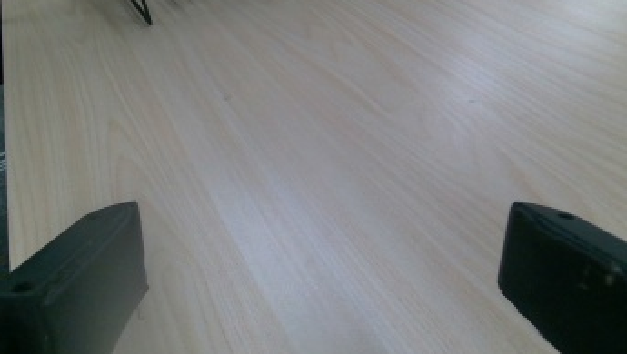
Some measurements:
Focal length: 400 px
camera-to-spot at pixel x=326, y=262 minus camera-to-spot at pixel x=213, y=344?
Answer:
The range offset of the spot at pixel x=326, y=262 beyond the spot at pixel x=213, y=344 is 2.5 cm.
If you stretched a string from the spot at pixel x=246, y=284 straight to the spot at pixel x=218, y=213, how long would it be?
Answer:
The direct distance between the spot at pixel x=246, y=284 and the spot at pixel x=218, y=213 works out to 4.5 cm.
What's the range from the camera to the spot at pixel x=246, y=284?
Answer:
The estimated depth of the spot at pixel x=246, y=284 from the camera is 17.5 cm.
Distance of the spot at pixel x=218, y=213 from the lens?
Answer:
The distance between the lens and the spot at pixel x=218, y=213 is 20.4 cm.
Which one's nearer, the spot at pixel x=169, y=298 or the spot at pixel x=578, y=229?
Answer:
Of the spot at pixel x=169, y=298 and the spot at pixel x=578, y=229, the camera is closer to the spot at pixel x=578, y=229.
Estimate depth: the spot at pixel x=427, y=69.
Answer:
The spot at pixel x=427, y=69 sits 28.2 cm from the camera.
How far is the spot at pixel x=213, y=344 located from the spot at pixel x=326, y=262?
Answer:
The vector from the spot at pixel x=213, y=344 to the spot at pixel x=326, y=262 has a length of 6.0 cm.
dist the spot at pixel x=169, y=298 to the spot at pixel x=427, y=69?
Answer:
Measured in 3D, the distance from the spot at pixel x=169, y=298 to the spot at pixel x=427, y=69 is 22.2 cm.
